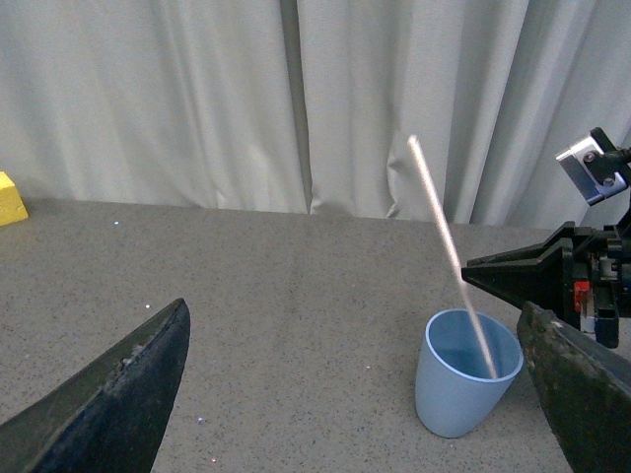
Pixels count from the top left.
<question>the depth at the pale curtain at [296, 99] in inches? Answer None if you can't see it.</question>
<answer>22.9 inches</answer>
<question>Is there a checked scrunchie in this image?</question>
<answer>No</answer>
<question>At what distance from the camera does the cup appear in inches? Answer None if you can't see it.</question>
<answer>12.0 inches</answer>
<question>Is the surface at [589, 23] out past 9 inches from the camera?</question>
<answer>Yes</answer>
